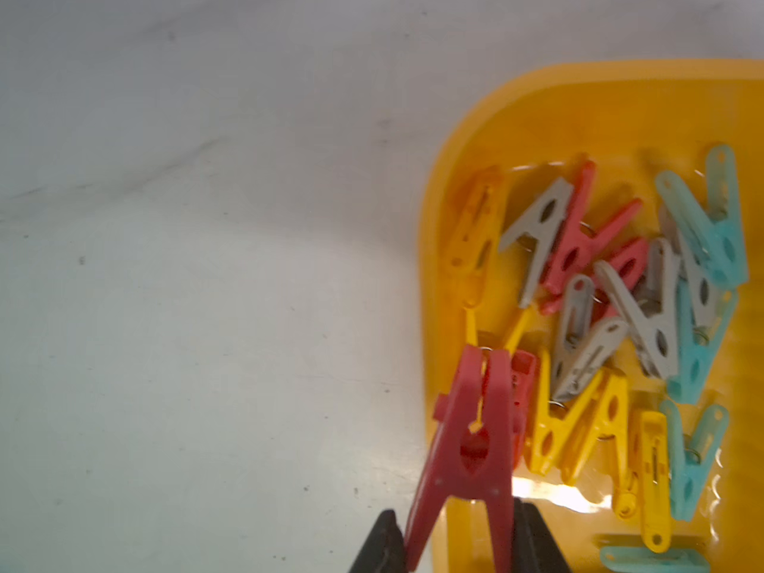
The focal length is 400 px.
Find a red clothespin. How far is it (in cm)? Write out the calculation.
Location: (470, 458)
Endpoints: (425, 465), (511, 468)
Span in the image = sqrt((511 - 425)^2 + (468 - 465)^2) = 86 px
Real span: about 1.9 cm
Depth = focal length * real span / span in the image = 400 * 1.9 / 86 = 8.8 cm
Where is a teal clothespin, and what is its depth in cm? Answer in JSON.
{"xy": [672, 572], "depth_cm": 19.8}
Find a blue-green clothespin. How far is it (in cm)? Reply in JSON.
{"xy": [711, 227], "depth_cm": 17.8}
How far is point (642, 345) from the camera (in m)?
0.181
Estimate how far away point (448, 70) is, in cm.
17.5
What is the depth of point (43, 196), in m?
0.171
